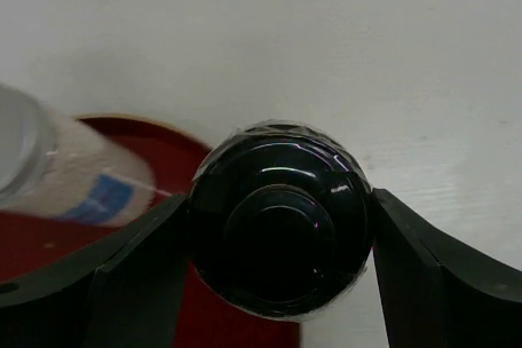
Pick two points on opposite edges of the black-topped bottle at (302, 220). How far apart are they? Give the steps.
Real size ~ 5.0 cm
Edges: (190, 220), (368, 220)
Size in the image = 368 - 190 = 178 px
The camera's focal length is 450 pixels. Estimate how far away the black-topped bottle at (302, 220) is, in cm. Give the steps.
Depth = focal length * real size / size in the image = 450 * 5.0 / 178 = 12.6 cm
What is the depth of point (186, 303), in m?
0.320
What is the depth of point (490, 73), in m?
0.349
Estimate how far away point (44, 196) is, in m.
0.223
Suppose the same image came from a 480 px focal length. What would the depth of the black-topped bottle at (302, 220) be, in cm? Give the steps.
Depth = focal length * real size / size in the image = 480 * 5.0 / 178 = 13.5 cm
